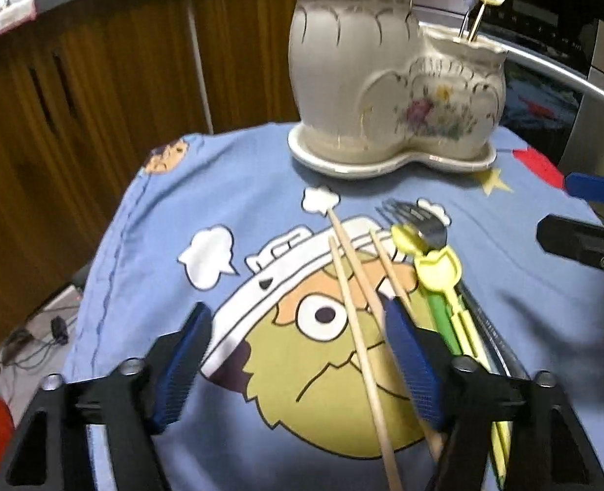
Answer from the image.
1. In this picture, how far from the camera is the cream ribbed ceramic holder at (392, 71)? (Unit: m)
around 0.151 m
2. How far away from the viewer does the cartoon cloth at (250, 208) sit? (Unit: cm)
around 20.8 cm
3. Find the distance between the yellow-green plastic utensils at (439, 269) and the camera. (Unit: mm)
around 157 mm
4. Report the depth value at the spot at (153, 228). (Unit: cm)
around 19.3 cm
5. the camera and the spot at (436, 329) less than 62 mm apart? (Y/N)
N
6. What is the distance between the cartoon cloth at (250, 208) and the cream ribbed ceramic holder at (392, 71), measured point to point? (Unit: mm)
around 131 mm
